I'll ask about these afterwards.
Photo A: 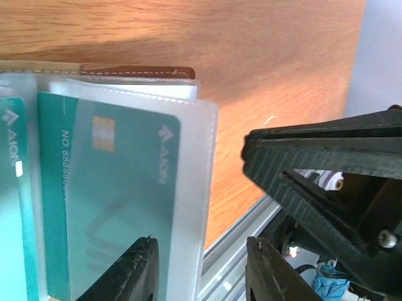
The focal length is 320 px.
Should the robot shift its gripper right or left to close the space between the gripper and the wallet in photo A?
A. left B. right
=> A
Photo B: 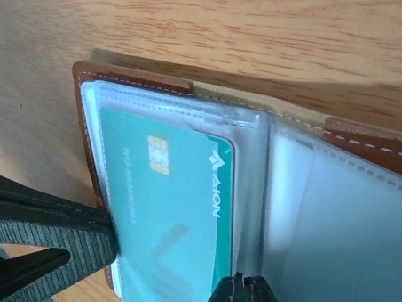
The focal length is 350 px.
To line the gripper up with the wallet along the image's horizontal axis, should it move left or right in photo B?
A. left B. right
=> B
